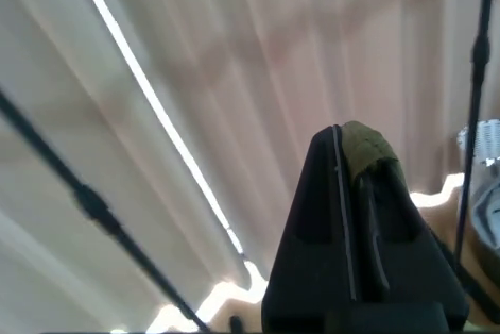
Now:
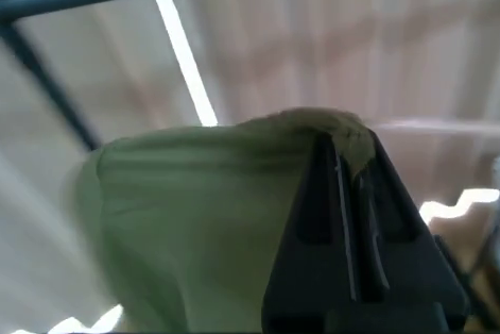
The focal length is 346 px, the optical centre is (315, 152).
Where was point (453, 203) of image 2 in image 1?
[437, 191]
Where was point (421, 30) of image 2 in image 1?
[359, 18]
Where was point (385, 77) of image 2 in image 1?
[335, 67]
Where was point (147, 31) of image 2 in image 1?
[92, 45]
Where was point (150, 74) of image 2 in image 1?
[103, 88]
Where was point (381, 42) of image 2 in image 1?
[321, 32]
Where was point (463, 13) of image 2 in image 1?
out of view
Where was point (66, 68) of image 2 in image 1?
[20, 89]
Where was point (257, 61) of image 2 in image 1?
[205, 64]
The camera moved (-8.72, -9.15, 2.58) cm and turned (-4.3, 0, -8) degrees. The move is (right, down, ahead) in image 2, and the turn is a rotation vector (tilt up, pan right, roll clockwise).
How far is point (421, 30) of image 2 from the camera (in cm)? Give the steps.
Match in image 1: (359, 18)
Lens distortion: small
Without the rotation = (359, 18) rotated by (4.3, 0, 8) degrees = (381, -5)
Parallax in x = 381 − 421 = -40 px
Pixels from centre = 381 − 315 = 66 px
Depth = (focal length × move right − pixels from centre × move ahead) ÷ parallax = (346 × (-8.72) − 66 × 2.58) ÷ (-40) = (-3017.12 − 170.28) ÷ (-40) = -3187.4 ÷ (-40) = 79.7 cm
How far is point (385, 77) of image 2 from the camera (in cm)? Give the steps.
Match in image 1: (335, 67)
Lens distortion: small
Without the rotation = (335, 67) rotated by (4.3, 0, 8) degrees = (349, 43)
Parallax in x = 349 − 385 = -36 px
Pixels from centre = 349 − 315 = 34 px
Depth = (focal length × move right − pixels from centre × move ahead) ÷ parallax = (346 × (-8.72) − 34 × 2.58) ÷ (-36) = (-3017.12 − 87.72) ÷ (-36) = -3104.84 ÷ (-36) = 86.2 cm
